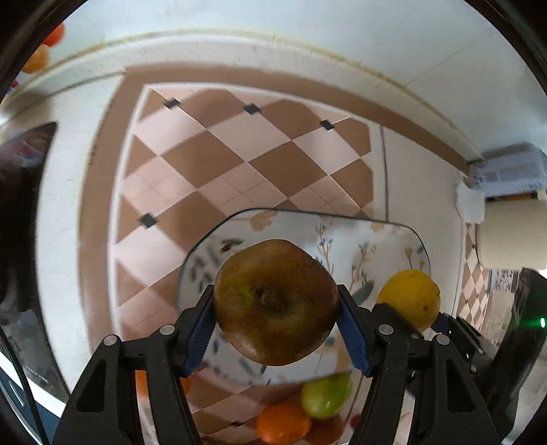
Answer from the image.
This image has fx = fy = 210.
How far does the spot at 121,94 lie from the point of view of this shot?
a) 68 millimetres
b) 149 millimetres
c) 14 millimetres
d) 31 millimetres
b
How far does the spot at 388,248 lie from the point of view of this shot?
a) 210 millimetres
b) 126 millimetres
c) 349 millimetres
a
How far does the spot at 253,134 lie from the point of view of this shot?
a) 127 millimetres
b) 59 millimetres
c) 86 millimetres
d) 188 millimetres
d
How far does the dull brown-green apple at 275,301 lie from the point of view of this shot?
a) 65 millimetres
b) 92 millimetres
b
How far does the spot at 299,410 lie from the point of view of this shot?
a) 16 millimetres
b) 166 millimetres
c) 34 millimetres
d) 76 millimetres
b
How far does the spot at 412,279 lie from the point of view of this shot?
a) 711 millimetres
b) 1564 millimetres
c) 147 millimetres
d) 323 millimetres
c
